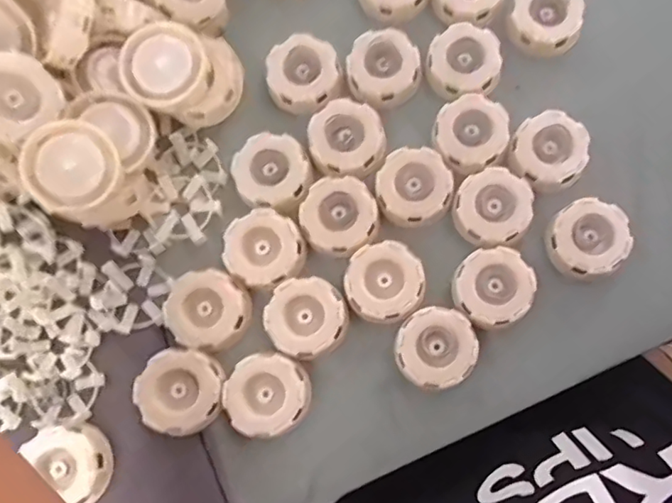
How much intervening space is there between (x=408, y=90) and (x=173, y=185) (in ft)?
0.678

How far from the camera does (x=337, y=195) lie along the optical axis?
44.1 centimetres

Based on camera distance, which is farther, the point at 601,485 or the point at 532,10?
the point at 532,10

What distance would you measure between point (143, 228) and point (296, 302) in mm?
143

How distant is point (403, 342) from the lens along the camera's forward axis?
40.9 centimetres

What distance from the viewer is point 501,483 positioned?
386 mm

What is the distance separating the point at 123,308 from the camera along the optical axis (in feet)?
1.495

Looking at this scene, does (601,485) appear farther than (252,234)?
No

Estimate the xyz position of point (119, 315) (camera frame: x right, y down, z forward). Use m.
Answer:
(-0.166, 0.051, 0.454)

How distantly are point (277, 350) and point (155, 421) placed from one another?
0.331 feet

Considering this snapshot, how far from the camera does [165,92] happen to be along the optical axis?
1.445 feet

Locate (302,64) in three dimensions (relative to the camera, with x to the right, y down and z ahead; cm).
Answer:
(-2.5, -15.5, 47.7)

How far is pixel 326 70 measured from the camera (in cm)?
46.9

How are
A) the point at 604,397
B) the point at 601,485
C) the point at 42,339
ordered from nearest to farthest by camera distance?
the point at 601,485 → the point at 604,397 → the point at 42,339

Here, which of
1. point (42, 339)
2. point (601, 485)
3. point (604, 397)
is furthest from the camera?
point (42, 339)

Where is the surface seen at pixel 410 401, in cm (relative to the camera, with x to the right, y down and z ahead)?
(6.0, 11.8, 42.2)

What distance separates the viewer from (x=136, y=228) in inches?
18.65

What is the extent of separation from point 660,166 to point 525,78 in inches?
5.46

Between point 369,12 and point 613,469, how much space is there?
41.0cm

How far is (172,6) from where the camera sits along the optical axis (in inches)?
18.11

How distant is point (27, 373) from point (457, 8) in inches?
17.61

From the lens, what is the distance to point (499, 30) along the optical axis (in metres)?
0.474

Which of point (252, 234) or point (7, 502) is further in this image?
point (252, 234)
